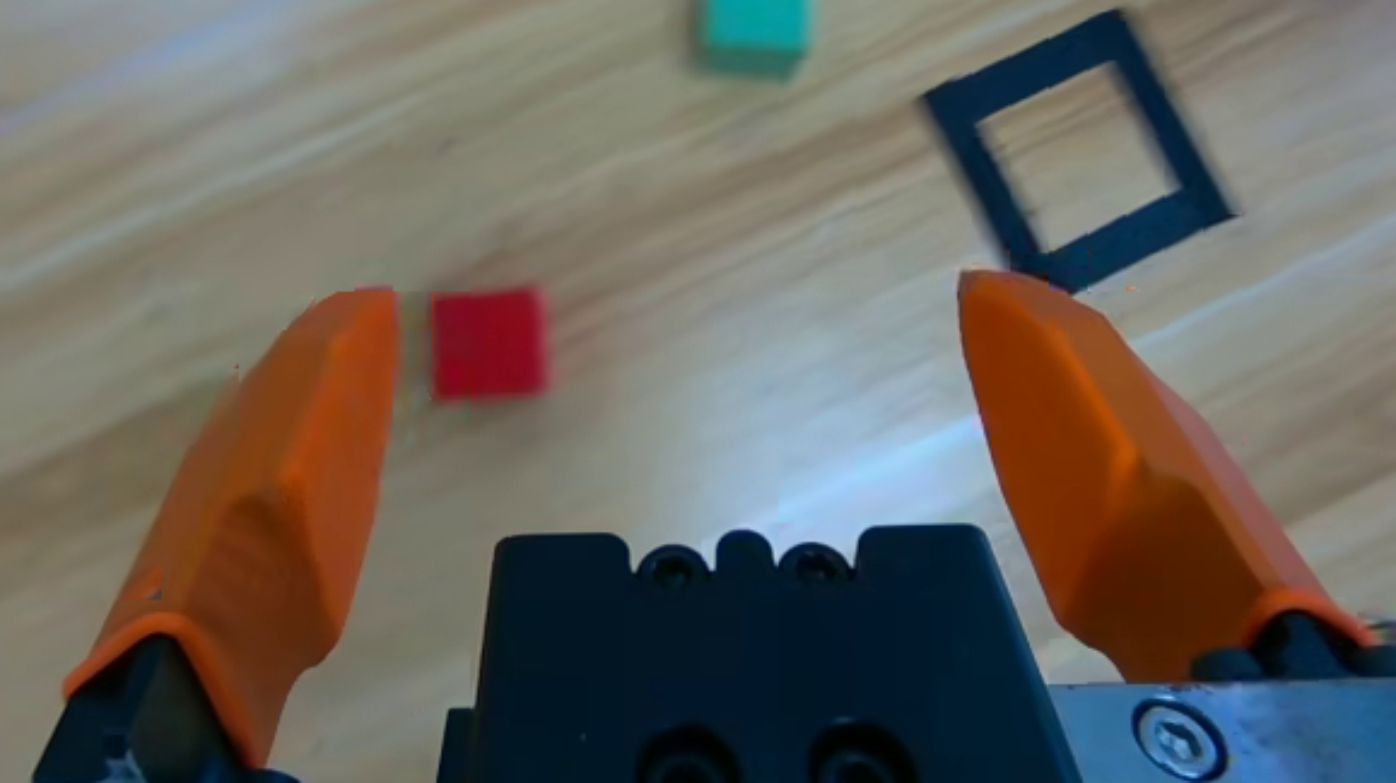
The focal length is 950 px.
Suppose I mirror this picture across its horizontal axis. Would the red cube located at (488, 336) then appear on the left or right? left
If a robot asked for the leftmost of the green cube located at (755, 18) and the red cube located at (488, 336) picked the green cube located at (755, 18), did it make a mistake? yes
